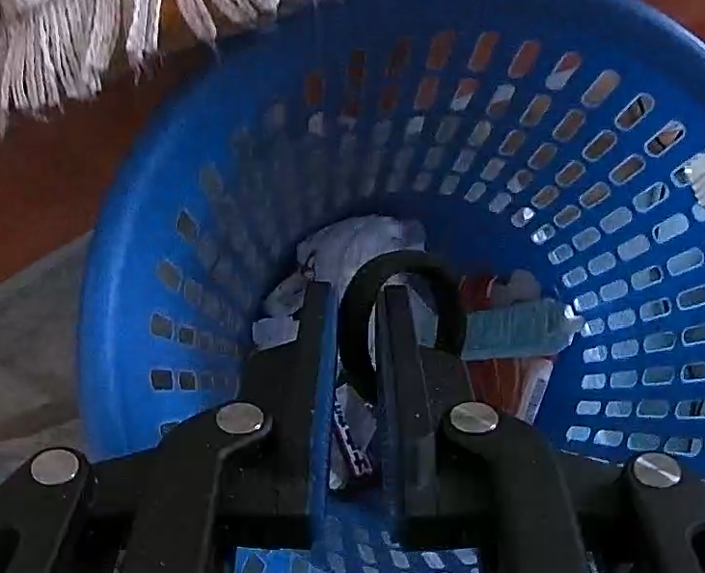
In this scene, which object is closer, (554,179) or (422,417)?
(422,417)

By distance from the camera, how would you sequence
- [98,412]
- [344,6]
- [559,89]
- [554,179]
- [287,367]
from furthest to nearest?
[554,179]
[559,89]
[344,6]
[98,412]
[287,367]

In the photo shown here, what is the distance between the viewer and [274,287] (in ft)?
1.204

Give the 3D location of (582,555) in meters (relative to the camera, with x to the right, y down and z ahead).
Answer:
(0.025, 0.032, 0.060)

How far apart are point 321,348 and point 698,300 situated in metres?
0.214

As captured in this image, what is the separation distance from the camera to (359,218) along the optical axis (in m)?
0.365

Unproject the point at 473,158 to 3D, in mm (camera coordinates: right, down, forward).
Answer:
(65, -67, 309)

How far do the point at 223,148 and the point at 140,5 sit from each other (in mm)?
85

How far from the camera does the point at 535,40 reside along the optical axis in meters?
0.206

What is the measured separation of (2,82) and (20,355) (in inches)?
13.74

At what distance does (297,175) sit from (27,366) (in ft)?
0.879

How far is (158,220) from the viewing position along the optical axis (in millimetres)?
170

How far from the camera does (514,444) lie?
77 mm

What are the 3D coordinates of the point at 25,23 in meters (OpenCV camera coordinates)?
(-0.069, -0.051, 0.102)

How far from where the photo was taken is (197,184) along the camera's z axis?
18.9cm

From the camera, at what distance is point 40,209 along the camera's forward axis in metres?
0.197

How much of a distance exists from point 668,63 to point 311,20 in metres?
0.134

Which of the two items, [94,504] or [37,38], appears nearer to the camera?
[94,504]

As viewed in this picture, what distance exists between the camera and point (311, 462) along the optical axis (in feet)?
0.259

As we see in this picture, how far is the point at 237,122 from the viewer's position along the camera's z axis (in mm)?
187

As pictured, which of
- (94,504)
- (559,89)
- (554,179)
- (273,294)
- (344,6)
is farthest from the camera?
(273,294)

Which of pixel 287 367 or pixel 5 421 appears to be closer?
pixel 287 367
